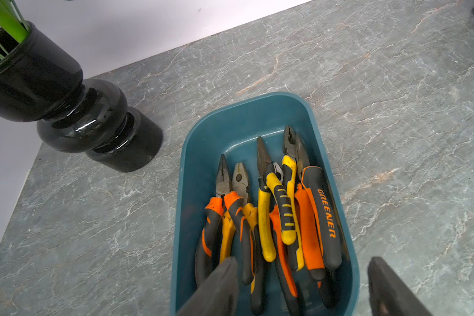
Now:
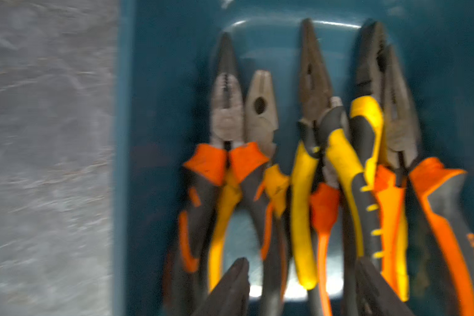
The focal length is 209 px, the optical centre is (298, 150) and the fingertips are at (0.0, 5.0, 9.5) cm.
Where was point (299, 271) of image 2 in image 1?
[264, 251]
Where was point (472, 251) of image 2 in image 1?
[320, 201]
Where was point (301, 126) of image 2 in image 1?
[258, 180]
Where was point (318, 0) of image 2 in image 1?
[264, 127]
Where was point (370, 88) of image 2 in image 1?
[286, 151]
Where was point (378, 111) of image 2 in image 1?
[292, 160]
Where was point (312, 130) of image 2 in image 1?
[262, 179]
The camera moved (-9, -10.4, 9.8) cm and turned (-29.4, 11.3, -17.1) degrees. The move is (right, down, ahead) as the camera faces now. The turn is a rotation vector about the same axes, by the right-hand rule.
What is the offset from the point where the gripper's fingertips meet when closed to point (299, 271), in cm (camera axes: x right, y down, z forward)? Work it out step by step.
Match in image 1: (264, 251)
Lens distortion: small
Without the rotation = (264, 251) rotated by (29.4, -11.3, 17.1) degrees = (212, 120)
Shift in y = 120 - 271 = -151 px
Pixels from centre = 120 - 150 = -30 px
Depth = (focal length * move down - pixels from centre * move ahead) / shift = (209 * (-10.4) - (-30) * 9.8) / (-151) = (-2173.6 - (-294)) / (-151) = -1879.6 / (-151) = 12.4 cm
Right of the camera: about 0.1 cm
Down from the camera: about 6.6 cm
From the fingertips = (right, down, depth) - fingertips = (0.1, 6.6, 12.4) - (0.0, 5.0, 9.5) = (0.1, 1.6, 2.9) cm
Would the fingertips close on that exact spot? no
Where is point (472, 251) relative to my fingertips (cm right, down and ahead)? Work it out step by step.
Match in image 1: (320, 201)
Lens distortion: small
Without the rotation = (320, 201) rotated by (29.4, -11.3, 17.1) degrees = (279, 91)
Shift in x = 279 - 472 = -193 px
Pixels from centre = 279 - 298 = -19 px
Depth = (focal length * move right - pixels from centre * move ahead) / shift = (209 * (-9) - (-19) * 9.8) / (-193) = (-1881 - (-186.2)) / (-193) = -1694.8 / (-193) = 8.8 cm
Right of the camera: about 7.3 cm
Down from the camera: about 4.0 cm
From the fingertips = (right, down, depth) - fingertips = (7.3, 4.0, 8.8) - (0.0, 5.0, 9.5) = (7.3, -1.0, -0.7) cm
Would the fingertips close on that exact spot? no
